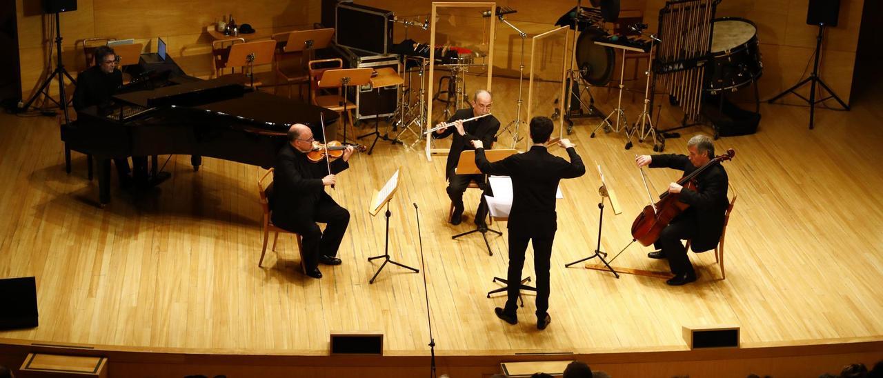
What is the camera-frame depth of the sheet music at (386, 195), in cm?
641.4
